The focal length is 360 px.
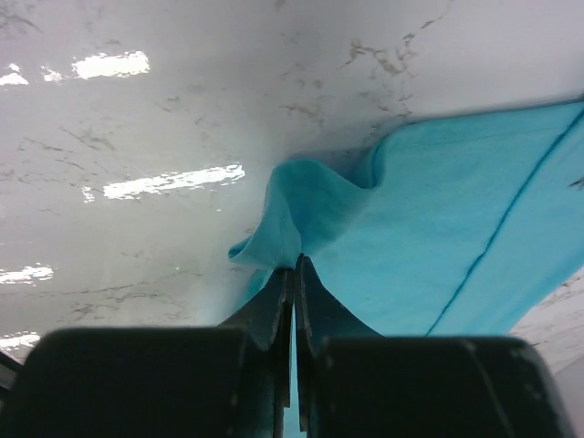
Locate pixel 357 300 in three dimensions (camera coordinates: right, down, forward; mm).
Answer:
(42, 56, 251)

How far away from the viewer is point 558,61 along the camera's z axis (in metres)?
0.144

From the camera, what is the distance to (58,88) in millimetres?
107

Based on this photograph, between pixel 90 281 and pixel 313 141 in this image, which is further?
pixel 90 281

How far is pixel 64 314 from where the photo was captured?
19.0 centimetres

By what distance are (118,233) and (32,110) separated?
6.1cm

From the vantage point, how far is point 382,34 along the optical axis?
118mm

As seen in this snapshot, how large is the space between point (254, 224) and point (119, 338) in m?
0.140

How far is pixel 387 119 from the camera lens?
14.5 centimetres

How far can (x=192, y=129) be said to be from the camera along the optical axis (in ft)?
0.419

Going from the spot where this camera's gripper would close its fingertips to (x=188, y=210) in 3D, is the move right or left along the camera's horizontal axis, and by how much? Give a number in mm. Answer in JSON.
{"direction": "left", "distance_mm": 46}

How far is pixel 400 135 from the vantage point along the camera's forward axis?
0.491 feet

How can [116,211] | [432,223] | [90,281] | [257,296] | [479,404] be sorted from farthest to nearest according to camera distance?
[432,223]
[90,281]
[116,211]
[257,296]
[479,404]

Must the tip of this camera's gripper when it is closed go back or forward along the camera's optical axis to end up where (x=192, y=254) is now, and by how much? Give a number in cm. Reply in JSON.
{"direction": "forward", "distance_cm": 2.9}

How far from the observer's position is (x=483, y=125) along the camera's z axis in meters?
0.158

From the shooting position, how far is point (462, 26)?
123 mm

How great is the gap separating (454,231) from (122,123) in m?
0.187

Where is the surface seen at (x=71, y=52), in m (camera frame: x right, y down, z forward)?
(-0.065, -0.048, 0.101)

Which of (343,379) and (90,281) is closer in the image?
(343,379)

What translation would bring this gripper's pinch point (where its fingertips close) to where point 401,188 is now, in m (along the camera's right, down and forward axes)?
(0.052, -0.034, 0.025)

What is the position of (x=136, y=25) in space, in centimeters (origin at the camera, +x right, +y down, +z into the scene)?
(-4.5, -5.5, 10.0)

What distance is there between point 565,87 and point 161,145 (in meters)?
0.171

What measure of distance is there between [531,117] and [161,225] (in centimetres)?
17.3

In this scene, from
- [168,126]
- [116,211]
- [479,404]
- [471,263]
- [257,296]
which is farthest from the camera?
[471,263]

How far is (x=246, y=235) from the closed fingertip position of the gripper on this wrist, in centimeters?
3.9
